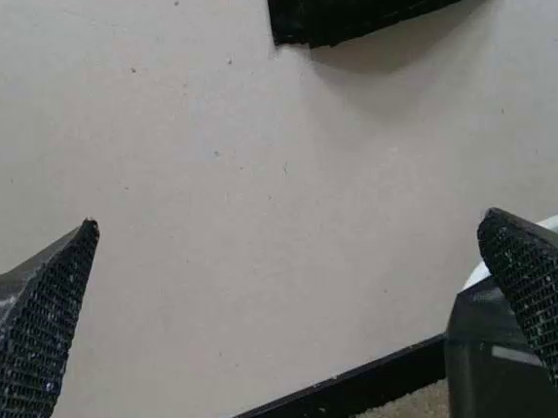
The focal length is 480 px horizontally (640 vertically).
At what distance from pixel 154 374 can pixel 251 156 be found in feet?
0.816

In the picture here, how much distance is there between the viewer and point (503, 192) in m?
0.641

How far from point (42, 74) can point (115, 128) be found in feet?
0.287

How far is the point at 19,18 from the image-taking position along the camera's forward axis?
0.476 metres

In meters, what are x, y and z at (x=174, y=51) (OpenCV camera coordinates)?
(-0.116, -0.131, 0.517)

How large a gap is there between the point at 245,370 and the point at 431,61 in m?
0.378

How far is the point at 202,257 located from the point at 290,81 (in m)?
0.194

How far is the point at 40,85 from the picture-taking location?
1.631ft

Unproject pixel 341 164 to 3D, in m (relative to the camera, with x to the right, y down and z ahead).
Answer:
(0.076, -0.041, 0.592)

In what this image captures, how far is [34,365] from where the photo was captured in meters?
0.092

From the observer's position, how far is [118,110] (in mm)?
521

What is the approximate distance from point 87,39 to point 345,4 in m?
0.280

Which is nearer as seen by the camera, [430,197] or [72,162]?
[72,162]

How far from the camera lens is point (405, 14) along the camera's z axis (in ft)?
1.715

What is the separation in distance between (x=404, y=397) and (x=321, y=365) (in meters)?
0.128

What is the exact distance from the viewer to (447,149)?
0.612 meters

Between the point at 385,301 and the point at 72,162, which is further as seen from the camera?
the point at 385,301

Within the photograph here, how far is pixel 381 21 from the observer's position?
0.525 metres

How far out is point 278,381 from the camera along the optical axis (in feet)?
2.142

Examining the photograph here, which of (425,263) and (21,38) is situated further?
(425,263)

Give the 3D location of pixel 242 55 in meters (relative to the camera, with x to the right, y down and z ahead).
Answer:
(-0.041, -0.130, 0.534)
